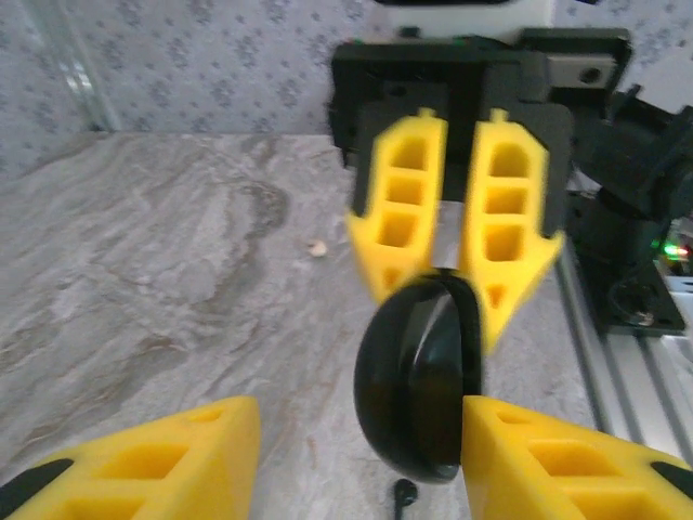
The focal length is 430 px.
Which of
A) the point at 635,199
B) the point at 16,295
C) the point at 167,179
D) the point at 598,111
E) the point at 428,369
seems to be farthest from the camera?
the point at 167,179

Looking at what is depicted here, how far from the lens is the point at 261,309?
39.9 cm

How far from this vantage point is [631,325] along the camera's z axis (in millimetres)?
351

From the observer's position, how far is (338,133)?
14.3 centimetres

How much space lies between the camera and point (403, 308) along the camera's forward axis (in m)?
0.095

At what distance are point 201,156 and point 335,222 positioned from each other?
10.31 inches

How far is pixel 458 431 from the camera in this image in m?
0.090

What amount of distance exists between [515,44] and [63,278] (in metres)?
0.473

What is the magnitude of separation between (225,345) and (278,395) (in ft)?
0.237

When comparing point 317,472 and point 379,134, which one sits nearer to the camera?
point 379,134

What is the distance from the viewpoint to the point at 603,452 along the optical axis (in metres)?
0.064

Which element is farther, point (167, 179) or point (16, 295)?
point (167, 179)

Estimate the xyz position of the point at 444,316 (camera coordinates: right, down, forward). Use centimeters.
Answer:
(2.2, 1.2, 9.3)

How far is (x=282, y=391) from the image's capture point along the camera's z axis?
335mm

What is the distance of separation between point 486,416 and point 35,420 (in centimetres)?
37.8

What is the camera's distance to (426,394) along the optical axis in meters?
0.087

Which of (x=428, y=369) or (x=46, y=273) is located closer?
(x=428, y=369)

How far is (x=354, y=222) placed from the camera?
11.8 centimetres

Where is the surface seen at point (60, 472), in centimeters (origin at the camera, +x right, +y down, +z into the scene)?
(-4.1, 3.1, 6.1)

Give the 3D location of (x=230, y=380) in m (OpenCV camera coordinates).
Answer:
(-0.093, 0.098, 0.345)

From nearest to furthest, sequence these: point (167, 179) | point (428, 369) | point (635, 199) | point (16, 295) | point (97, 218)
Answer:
point (428, 369), point (635, 199), point (16, 295), point (97, 218), point (167, 179)

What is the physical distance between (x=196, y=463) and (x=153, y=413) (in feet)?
0.994

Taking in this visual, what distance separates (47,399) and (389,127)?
36.7 centimetres
